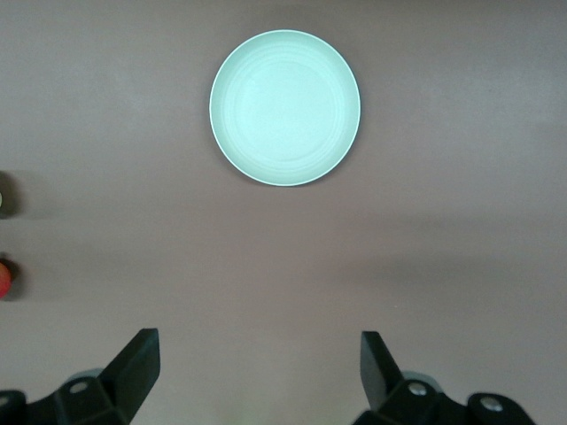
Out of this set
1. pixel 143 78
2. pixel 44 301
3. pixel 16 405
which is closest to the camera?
pixel 16 405

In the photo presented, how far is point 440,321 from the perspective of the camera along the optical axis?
0.60m

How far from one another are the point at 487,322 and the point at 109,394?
656mm

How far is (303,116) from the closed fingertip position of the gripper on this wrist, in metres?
0.43

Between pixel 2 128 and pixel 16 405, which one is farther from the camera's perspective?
pixel 2 128

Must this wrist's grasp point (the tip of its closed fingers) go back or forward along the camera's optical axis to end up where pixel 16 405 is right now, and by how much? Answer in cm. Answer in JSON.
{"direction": "back", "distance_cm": 6.5}

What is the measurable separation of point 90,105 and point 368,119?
437 millimetres

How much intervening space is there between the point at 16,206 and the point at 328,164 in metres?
0.52

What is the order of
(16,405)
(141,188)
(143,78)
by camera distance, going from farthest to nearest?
1. (141,188)
2. (143,78)
3. (16,405)

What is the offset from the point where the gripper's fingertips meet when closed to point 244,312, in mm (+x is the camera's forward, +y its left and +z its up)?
(440, 63, -115)

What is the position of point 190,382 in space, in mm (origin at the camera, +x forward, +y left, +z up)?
(634, 178, -315)

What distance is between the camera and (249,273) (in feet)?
1.93

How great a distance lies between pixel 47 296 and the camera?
0.60m

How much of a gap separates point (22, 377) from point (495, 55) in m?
0.98

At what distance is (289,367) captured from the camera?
624 millimetres

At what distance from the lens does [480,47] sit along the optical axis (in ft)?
1.69

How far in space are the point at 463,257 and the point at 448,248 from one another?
0.103ft

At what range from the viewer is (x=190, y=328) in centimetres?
61.1

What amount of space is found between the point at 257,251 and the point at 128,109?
306mm

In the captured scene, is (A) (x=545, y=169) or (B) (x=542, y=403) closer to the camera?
(A) (x=545, y=169)

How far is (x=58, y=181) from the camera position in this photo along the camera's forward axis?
561mm

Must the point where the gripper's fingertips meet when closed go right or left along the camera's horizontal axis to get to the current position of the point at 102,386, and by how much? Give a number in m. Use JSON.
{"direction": "left", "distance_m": 0.049}

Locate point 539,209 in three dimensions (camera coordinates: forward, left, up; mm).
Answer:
(561, -419, 7)

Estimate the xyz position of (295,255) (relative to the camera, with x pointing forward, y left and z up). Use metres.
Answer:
(0.581, -0.016, -0.070)

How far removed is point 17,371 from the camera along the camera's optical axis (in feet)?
2.08

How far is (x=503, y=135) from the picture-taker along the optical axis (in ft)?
1.77
